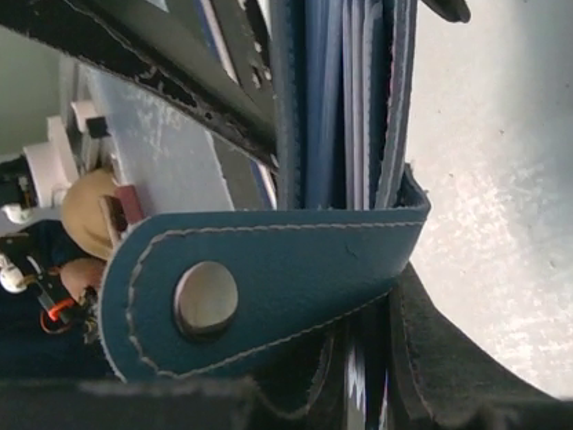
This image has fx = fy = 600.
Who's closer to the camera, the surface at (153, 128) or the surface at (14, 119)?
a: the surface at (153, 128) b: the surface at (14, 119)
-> a
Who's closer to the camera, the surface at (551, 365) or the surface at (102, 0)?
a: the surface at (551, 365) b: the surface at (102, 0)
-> b
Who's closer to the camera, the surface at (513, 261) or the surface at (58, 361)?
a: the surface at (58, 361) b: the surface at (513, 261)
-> b
